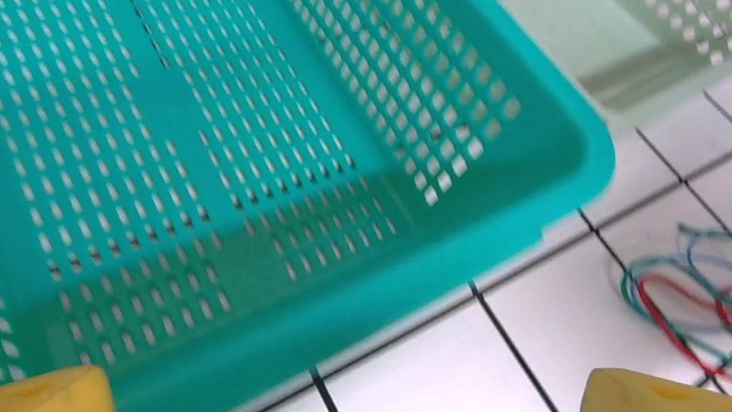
How far left/right must the TCP travel to sit in line with the teal basket seen at (320,323)? Left by 7 mm
Distance the end effector must still advance to draw level with the teal basket seen at (320,323)? 33 mm
